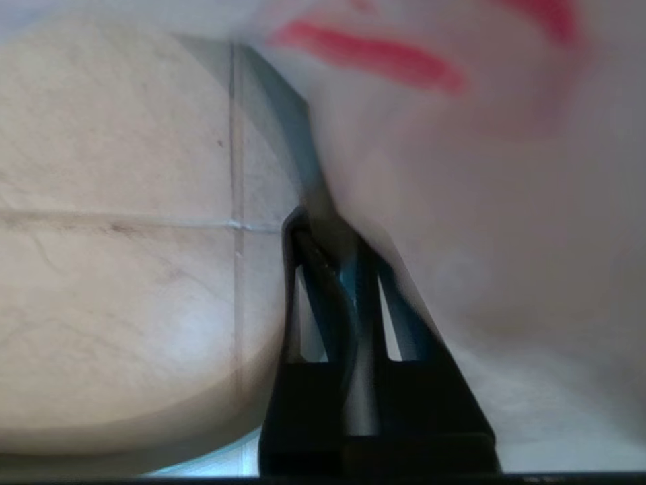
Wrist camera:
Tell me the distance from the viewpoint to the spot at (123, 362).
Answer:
Close to 149 mm.
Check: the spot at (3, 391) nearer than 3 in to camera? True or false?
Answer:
False.
